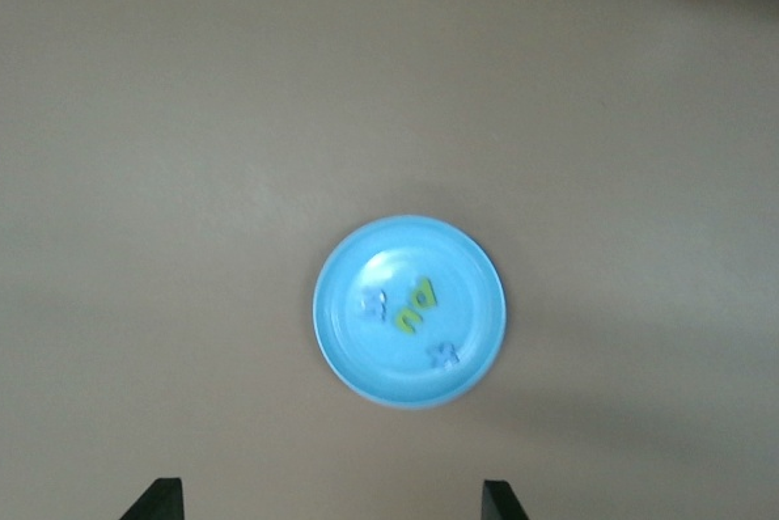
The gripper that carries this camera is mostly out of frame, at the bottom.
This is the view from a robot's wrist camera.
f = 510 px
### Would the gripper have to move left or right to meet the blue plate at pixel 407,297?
That's right.

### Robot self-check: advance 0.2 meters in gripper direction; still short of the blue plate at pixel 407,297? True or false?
true

